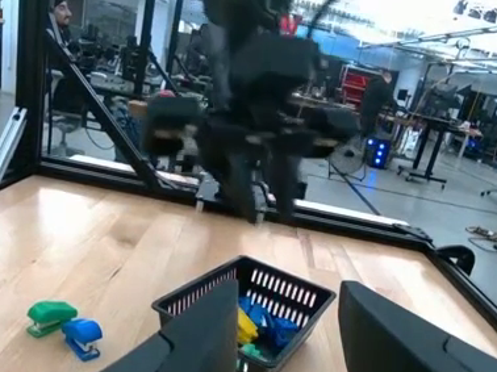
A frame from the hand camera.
[INFO] sideways alignment to the black slatted basket at (x=295, y=300): 32 millimetres to the right
[INFO] end effector approach offset of the black slatted basket at (x=295, y=300): 290 millimetres
